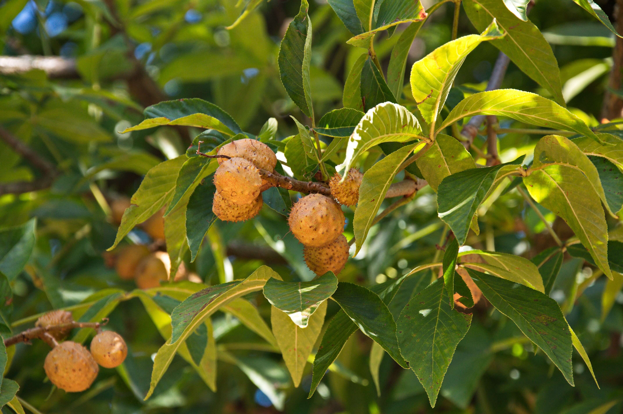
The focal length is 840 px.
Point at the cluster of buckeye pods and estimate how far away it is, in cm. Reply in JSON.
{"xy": [304, 213], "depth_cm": 52.2}
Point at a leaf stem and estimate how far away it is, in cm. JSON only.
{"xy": [540, 216], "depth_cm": 64.1}
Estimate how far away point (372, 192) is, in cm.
50.9
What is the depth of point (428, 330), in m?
0.522
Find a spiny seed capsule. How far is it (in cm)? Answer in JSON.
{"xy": [316, 220], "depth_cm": 52.3}
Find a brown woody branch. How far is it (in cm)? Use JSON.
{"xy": [45, 330], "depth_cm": 63.9}
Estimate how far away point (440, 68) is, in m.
0.483
